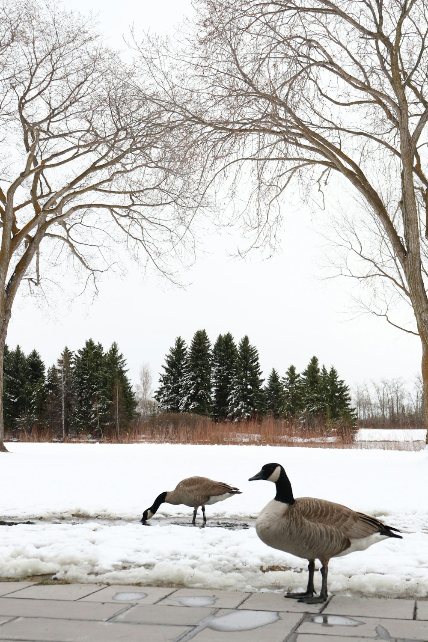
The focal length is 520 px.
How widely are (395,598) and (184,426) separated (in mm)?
27177

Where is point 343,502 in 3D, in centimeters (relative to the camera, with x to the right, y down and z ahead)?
(198, 276, 795)

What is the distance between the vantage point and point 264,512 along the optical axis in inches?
144

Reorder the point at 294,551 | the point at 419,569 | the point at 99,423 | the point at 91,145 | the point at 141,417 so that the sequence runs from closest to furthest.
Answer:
the point at 294,551 < the point at 419,569 < the point at 91,145 < the point at 99,423 < the point at 141,417

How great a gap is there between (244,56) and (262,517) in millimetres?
9182

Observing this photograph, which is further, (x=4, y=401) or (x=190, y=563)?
(x=4, y=401)

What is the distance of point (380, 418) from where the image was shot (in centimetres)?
6475

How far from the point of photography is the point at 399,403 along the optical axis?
76.4 metres

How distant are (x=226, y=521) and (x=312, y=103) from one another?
8661mm

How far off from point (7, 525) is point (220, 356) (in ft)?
151

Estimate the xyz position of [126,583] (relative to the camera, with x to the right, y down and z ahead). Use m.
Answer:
(-0.67, 2.01, 4.00)

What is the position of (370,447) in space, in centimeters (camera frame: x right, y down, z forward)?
(558, 448, 1858)

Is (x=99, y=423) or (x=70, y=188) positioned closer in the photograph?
(x=70, y=188)

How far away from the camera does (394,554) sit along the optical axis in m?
4.86

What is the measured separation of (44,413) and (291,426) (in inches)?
1373

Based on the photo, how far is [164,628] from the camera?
294 centimetres

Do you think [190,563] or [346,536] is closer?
[346,536]

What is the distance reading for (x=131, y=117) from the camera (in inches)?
468

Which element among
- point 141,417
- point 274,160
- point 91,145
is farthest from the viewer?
point 141,417

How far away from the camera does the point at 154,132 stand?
12391 millimetres

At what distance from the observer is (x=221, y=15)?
964 cm

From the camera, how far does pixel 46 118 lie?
54.1 feet

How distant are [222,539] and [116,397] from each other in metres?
44.9
